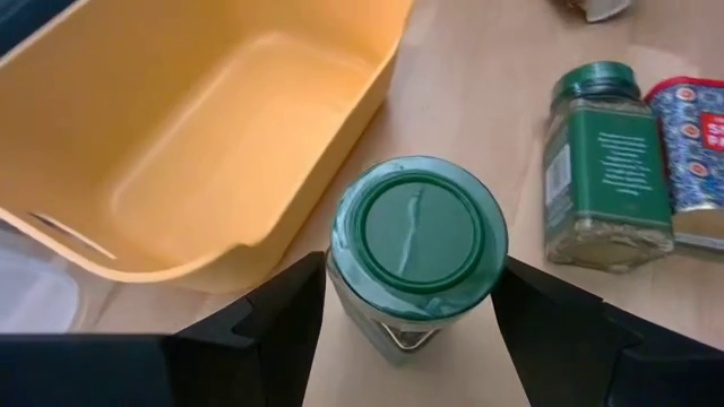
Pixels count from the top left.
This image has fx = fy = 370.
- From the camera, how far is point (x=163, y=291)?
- 0.203 meters
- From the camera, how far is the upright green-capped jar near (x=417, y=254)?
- 0.084 meters
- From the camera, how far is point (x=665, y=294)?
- 0.195 meters
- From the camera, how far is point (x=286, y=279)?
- 0.085 meters
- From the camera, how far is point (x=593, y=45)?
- 0.277 meters
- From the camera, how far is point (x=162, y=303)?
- 0.200 meters
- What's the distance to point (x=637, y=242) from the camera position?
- 0.163 meters
